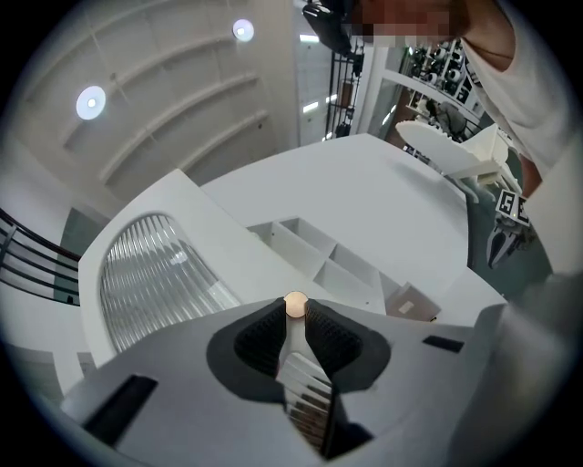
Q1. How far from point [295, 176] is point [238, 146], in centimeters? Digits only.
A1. 414.2

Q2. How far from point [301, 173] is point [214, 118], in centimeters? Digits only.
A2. 409.6

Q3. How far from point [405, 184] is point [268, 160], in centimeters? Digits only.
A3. 159.8

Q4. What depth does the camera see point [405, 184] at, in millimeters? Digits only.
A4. 1165

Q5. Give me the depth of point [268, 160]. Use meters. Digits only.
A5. 1.578

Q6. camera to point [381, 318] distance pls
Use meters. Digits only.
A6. 0.064

